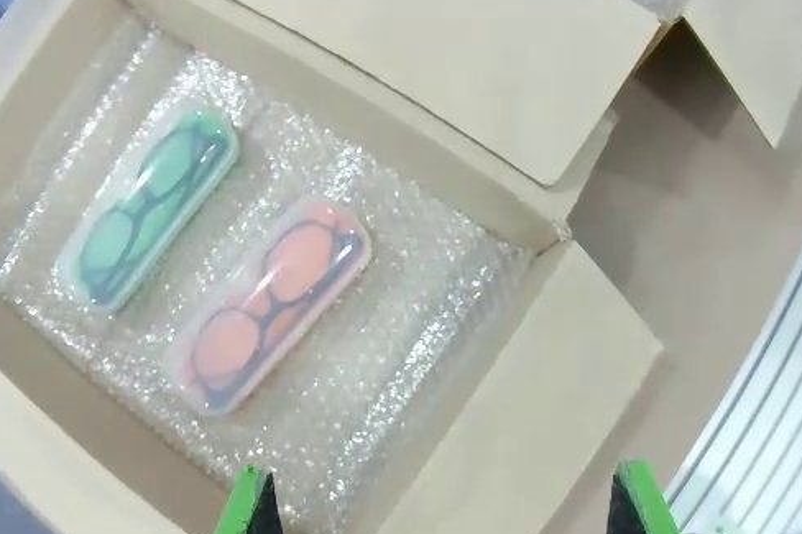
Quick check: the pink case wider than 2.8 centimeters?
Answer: yes
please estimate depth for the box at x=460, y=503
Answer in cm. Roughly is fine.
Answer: around 30 centimeters
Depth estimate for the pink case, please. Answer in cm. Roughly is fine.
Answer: around 40 centimeters
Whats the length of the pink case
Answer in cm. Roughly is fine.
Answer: around 17 centimeters
